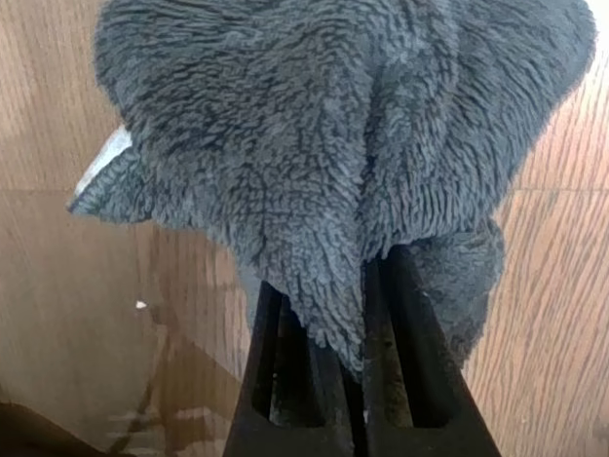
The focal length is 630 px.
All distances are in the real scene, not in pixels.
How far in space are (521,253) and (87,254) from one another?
354mm

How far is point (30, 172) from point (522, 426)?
0.495 meters

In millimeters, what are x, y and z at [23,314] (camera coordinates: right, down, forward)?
(-237, 72, 519)

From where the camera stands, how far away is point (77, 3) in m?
0.424

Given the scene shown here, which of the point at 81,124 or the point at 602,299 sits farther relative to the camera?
the point at 602,299

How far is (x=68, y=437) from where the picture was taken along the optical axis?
1.862 ft

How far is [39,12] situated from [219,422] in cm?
36.8

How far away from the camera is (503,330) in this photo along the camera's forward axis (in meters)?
0.553

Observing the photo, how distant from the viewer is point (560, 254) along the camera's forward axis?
528 millimetres

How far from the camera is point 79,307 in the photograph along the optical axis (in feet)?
1.699

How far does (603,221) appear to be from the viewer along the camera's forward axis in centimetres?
51.8

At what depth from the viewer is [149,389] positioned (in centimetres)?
55.3

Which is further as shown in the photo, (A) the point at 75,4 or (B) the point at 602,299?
(B) the point at 602,299

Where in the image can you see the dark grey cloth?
(340, 76)

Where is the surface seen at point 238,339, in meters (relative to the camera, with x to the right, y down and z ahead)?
(-0.058, 0.096, 0.535)

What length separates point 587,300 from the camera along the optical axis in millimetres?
550

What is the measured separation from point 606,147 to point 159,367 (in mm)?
407
